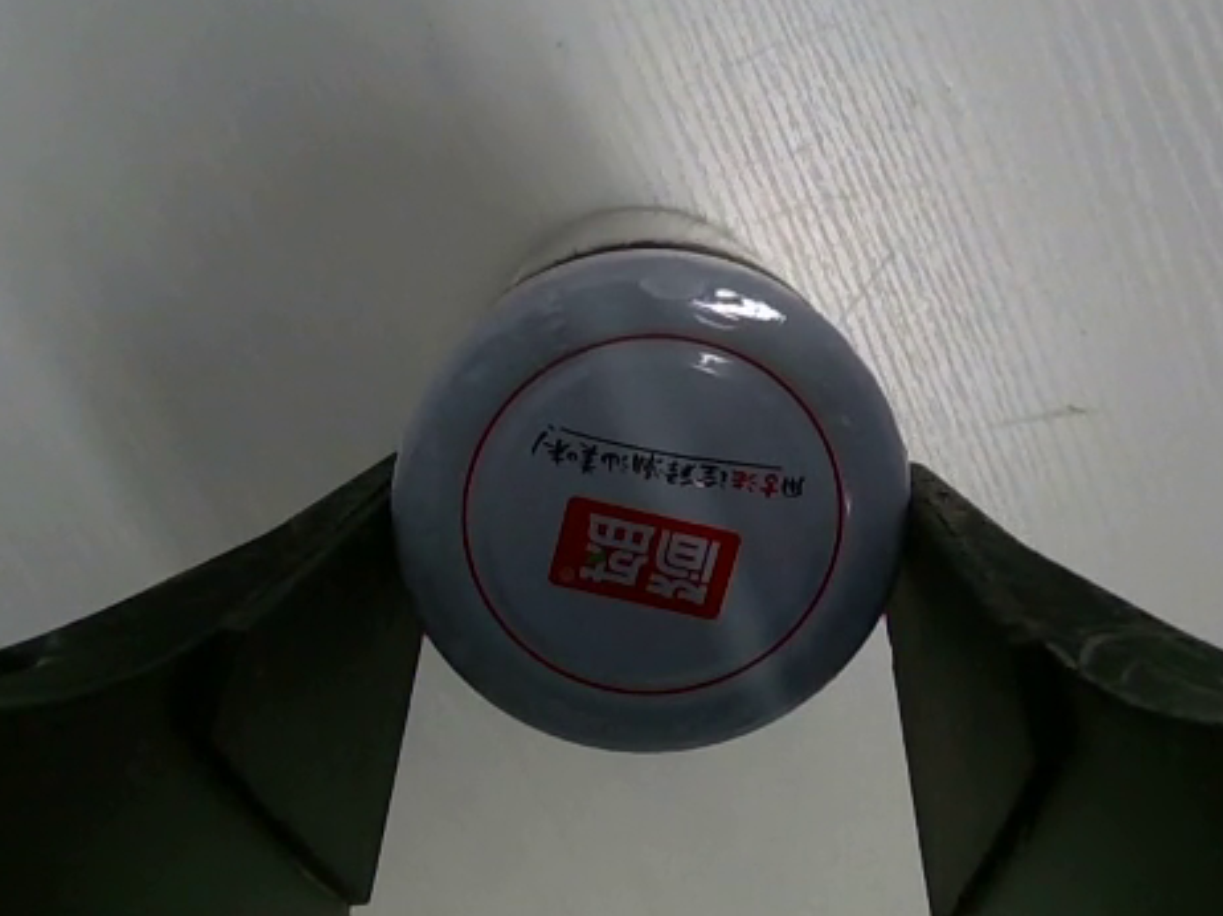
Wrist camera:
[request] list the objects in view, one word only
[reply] Jar
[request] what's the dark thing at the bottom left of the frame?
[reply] It's one of the gripper's jaws.
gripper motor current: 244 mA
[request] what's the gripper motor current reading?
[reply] The gripper motor current is 244 mA.
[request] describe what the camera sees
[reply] A dark two-jaw gripper is closed around a round container with a grayish lid carrying a red logo, on a pale surface with faint grain lines.
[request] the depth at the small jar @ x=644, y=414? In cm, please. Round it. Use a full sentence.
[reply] Judging by eye, the small jar @ x=644, y=414 is 11 centimeters from the camera.
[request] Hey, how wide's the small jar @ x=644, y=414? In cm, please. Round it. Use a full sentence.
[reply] Width-wise, the small jar @ x=644, y=414 comes in at 6 centimeters.
